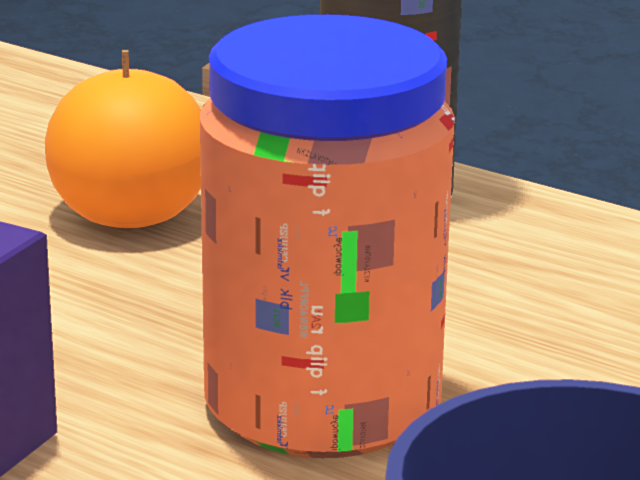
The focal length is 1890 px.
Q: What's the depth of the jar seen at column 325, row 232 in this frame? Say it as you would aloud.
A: Twenty-one inches
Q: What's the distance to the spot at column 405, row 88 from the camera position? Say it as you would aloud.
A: Twenty-one inches
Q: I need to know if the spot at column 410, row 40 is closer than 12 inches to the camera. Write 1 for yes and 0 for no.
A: 0
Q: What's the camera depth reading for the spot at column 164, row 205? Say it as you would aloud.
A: Twenty-seven inches
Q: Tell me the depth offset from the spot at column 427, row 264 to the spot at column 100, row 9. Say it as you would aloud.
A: One hundred thirty inches
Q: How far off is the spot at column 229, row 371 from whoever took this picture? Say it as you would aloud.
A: Twenty-two inches
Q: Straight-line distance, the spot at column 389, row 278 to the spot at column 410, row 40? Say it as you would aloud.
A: Three inches
